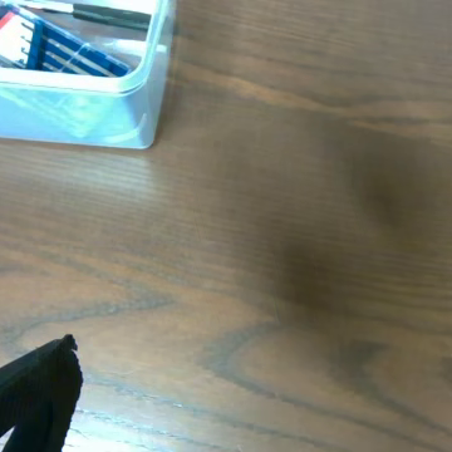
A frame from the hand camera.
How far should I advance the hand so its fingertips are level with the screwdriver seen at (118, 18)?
Still 0.327 metres.

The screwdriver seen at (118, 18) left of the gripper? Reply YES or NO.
YES.

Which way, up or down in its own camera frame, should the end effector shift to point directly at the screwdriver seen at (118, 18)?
Up, in its own frame.

